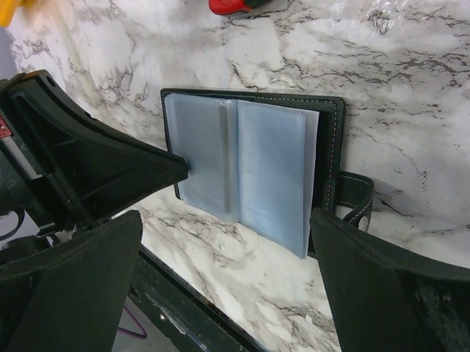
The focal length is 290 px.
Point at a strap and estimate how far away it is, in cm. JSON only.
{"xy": [355, 188], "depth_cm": 16.0}
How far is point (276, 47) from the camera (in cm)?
16.7
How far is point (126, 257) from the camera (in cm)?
12.6
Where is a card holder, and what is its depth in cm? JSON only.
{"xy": [307, 160], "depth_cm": 15.7}
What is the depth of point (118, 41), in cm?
27.3
